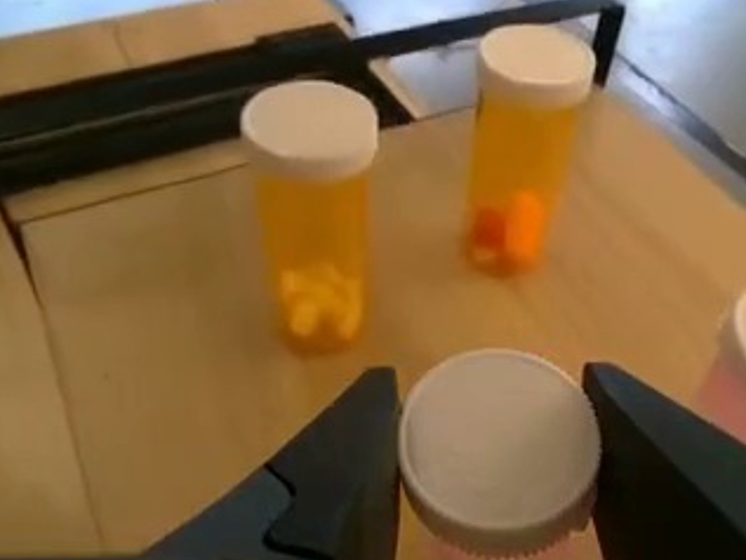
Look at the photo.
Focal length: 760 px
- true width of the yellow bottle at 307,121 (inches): 0.9
